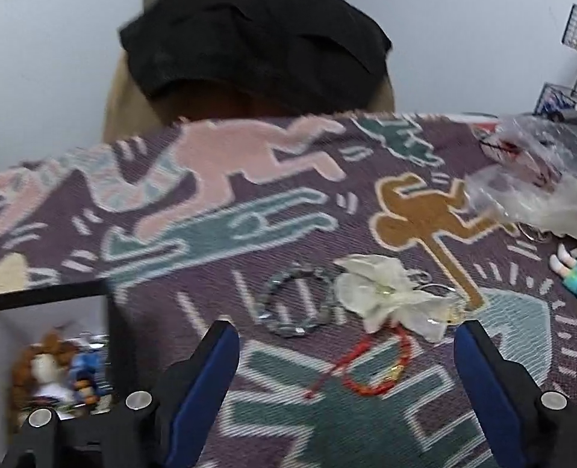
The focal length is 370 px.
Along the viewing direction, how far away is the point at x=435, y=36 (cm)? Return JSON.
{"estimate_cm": 102.5}
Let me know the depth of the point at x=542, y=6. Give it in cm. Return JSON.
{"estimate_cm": 63.4}
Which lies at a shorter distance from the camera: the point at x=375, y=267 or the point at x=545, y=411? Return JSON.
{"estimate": "point at x=545, y=411"}
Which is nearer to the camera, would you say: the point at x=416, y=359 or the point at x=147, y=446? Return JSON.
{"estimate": "point at x=147, y=446"}
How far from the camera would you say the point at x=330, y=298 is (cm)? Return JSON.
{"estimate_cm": 27.8}
